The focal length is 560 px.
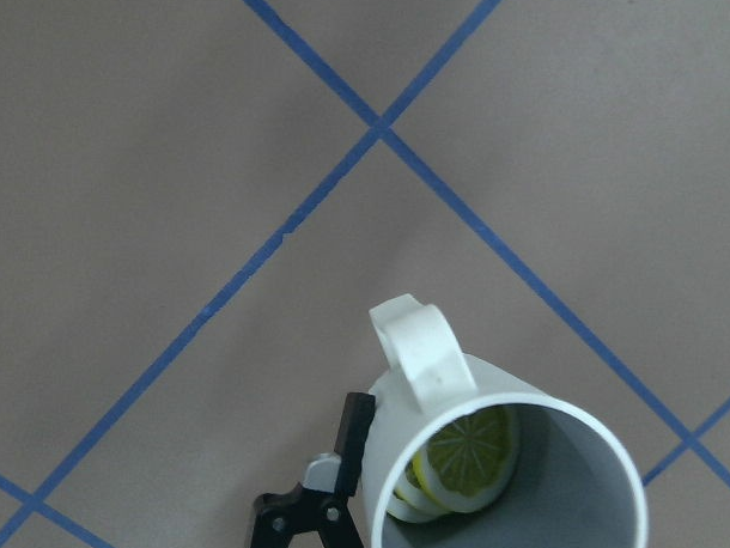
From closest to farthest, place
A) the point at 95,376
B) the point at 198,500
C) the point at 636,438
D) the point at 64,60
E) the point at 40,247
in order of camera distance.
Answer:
the point at 64,60 < the point at 40,247 < the point at 95,376 < the point at 198,500 < the point at 636,438

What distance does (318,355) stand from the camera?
0.433m

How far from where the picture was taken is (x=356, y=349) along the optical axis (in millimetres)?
436

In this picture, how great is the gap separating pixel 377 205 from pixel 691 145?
24.7cm

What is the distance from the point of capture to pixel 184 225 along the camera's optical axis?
0.397m

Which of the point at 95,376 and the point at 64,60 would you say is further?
the point at 95,376

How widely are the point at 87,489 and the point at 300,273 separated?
242mm

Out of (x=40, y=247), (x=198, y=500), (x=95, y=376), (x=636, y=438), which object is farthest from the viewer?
(x=636, y=438)

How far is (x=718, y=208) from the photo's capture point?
1.465 feet

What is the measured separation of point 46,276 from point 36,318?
33mm

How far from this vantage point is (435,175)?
41.2cm

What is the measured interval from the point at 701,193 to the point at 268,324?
355mm

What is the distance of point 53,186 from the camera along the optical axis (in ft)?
1.248

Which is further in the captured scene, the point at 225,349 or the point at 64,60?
the point at 225,349

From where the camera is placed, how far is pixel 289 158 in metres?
0.396

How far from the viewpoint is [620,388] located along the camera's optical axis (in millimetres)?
474

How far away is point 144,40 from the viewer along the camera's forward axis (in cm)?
36.7

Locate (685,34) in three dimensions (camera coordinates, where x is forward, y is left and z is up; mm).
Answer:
(411, -235, 176)

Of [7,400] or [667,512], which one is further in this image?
[667,512]

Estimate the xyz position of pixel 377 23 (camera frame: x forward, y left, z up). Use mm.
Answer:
(383, -9, 171)

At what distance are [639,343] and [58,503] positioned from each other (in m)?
0.488

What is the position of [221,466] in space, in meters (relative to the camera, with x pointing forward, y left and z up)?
(0.444, 0.115, -0.154)

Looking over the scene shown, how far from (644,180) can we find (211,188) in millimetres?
327
